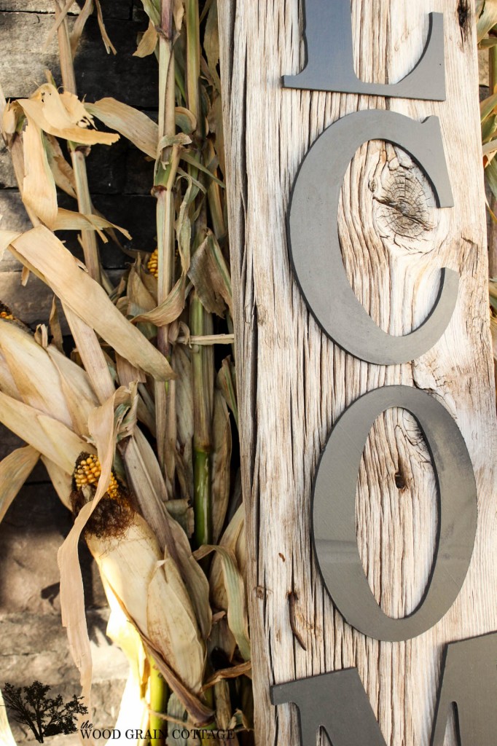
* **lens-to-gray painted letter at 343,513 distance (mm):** 642
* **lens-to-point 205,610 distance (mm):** 722
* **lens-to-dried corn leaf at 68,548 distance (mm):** 650
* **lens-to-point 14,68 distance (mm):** 784
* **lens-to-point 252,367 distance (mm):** 640
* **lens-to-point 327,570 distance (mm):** 633
